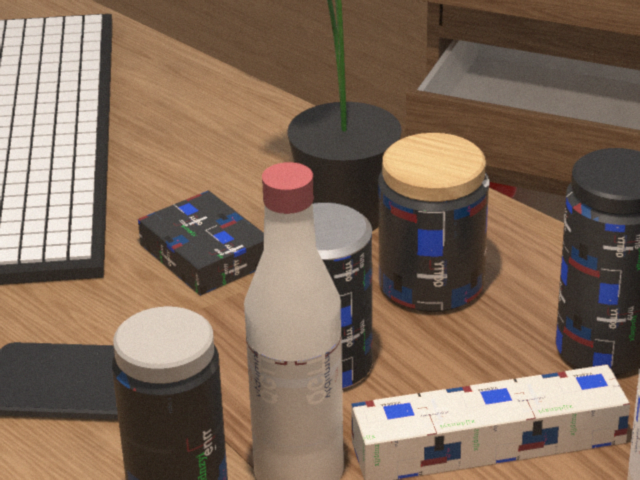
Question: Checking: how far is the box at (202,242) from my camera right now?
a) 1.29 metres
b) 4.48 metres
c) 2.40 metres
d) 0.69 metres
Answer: a

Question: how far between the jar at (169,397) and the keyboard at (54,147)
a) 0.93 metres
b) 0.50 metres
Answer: b

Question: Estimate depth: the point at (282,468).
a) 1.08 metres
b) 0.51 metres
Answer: a

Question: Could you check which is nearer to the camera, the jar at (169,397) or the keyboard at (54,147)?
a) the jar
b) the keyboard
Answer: a

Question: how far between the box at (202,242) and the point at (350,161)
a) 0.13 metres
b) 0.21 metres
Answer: a

